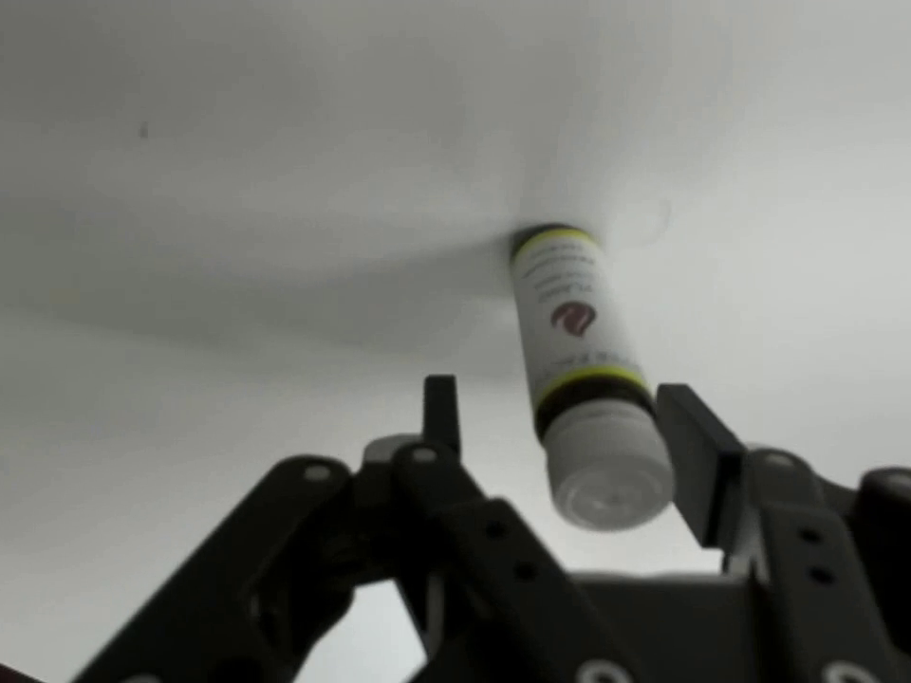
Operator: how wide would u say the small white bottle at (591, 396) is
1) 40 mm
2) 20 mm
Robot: 2
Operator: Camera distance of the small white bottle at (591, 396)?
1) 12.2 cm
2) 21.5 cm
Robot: 1
